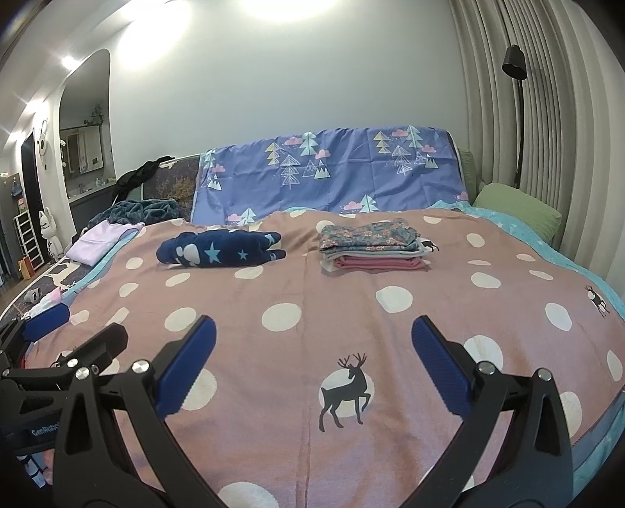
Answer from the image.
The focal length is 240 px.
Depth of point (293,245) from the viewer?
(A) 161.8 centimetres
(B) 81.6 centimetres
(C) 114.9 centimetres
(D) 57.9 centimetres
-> (B) 81.6 centimetres
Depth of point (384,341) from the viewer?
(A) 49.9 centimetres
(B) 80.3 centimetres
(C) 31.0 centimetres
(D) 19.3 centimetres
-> (C) 31.0 centimetres
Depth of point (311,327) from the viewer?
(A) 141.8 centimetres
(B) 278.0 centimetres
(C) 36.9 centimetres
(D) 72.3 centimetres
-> (C) 36.9 centimetres
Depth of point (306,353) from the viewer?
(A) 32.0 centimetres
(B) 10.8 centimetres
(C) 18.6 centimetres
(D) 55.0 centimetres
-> (A) 32.0 centimetres
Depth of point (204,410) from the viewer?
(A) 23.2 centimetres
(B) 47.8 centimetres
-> (A) 23.2 centimetres
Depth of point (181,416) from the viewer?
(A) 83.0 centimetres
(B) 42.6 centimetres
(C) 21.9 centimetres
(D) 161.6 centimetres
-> (C) 21.9 centimetres
